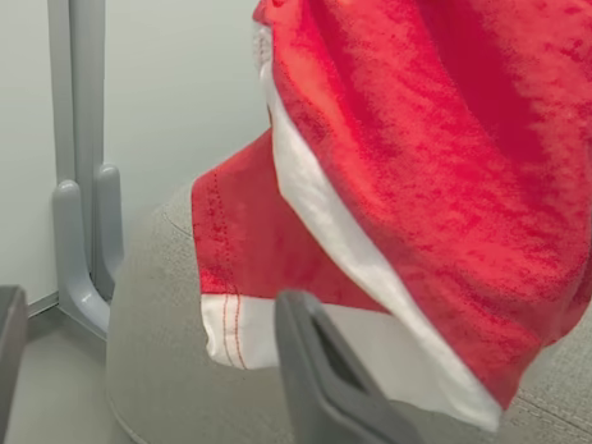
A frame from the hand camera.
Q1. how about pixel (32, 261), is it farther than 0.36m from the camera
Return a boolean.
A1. True

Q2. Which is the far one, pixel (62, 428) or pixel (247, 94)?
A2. pixel (247, 94)

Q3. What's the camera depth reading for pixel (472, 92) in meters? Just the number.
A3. 0.243

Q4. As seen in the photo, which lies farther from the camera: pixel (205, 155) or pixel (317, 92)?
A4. pixel (205, 155)

